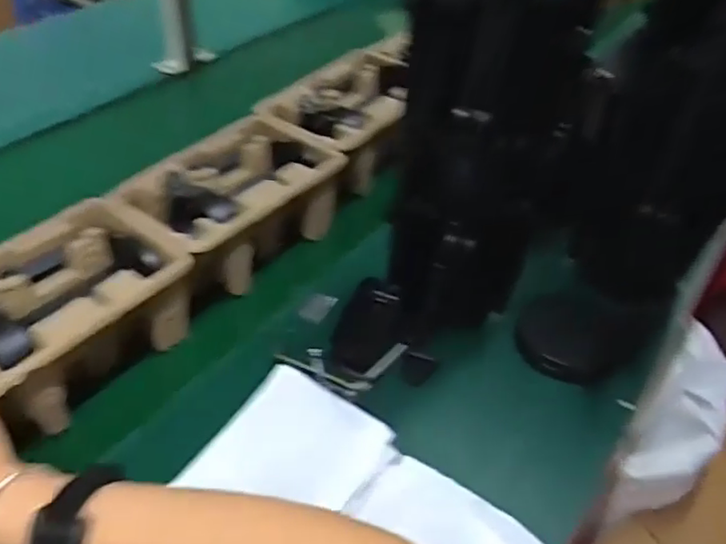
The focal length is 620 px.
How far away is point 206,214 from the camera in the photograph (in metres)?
0.635

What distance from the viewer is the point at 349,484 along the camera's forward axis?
45.9 centimetres

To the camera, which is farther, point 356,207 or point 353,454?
point 356,207

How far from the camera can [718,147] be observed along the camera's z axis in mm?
553

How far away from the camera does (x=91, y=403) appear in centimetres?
57.5

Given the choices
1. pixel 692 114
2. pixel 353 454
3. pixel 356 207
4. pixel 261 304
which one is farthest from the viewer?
pixel 356 207

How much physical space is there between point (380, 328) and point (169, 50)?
661 mm

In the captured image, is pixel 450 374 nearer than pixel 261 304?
Yes

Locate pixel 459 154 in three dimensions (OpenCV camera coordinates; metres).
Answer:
(0.076, -0.093, 0.489)

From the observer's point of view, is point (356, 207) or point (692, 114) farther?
point (356, 207)

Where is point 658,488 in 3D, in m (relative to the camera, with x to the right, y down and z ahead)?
(0.403, 0.295, 0.848)

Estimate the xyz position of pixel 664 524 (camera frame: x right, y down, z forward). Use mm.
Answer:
(509, 427, 1051)

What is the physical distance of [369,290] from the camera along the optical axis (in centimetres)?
66.5

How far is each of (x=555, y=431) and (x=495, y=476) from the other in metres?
0.072

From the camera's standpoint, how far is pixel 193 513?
35.0cm

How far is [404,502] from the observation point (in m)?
0.468

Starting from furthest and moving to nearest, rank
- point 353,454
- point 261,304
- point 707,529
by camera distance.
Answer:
point 707,529, point 261,304, point 353,454

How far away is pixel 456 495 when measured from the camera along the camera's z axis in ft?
1.523

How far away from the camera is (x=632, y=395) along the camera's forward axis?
0.606m

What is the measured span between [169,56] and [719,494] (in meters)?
1.143

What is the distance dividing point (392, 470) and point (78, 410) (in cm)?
29.8

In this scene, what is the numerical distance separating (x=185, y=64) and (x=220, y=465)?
78.2 cm

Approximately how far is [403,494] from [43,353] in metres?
0.300
